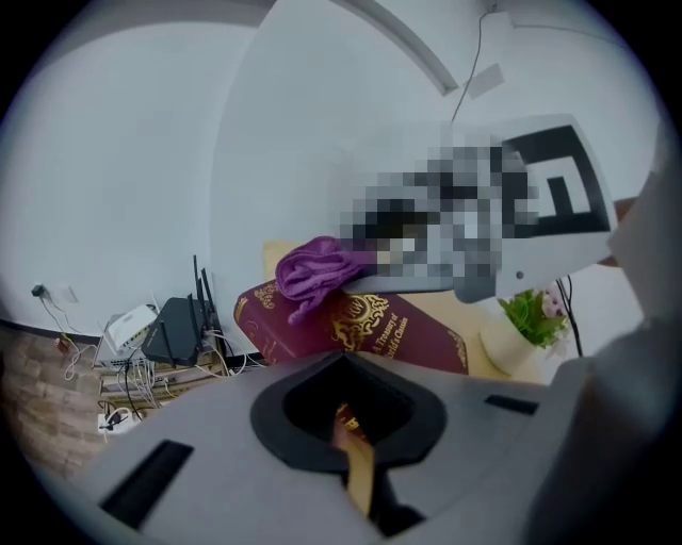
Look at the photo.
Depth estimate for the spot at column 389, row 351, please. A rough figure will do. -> 131 millimetres
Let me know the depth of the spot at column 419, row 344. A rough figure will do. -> 149 millimetres
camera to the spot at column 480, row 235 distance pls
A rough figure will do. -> 76 millimetres
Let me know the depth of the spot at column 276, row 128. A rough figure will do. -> 301 millimetres
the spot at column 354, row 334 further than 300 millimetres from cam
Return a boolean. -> false
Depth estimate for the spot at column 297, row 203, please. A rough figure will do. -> 446 millimetres
